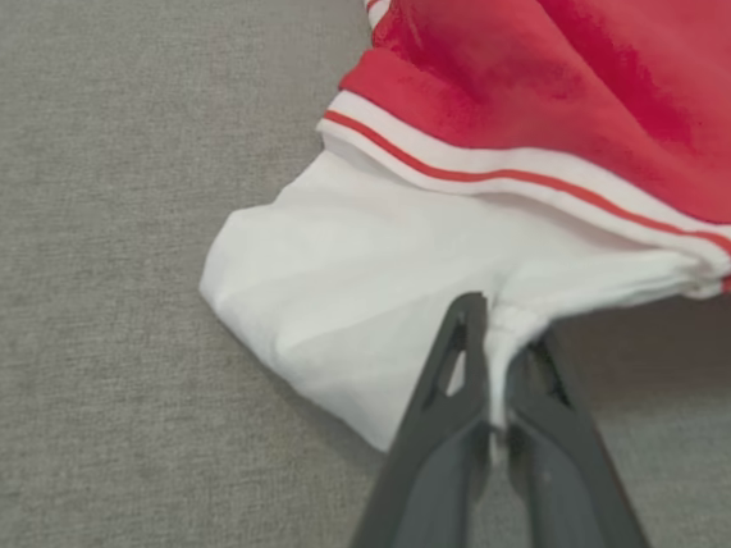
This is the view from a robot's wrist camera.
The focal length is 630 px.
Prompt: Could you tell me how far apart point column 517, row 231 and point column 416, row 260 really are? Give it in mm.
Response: Around 28 millimetres, point to point.

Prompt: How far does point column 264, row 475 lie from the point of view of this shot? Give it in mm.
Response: About 166 millimetres.

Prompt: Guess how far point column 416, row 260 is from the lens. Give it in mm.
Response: Maybe 165 millimetres.

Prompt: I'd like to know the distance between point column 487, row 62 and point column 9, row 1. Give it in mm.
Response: Straight line: 235 millimetres.

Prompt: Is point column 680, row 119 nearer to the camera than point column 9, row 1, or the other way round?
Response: Point column 680, row 119 is closest.

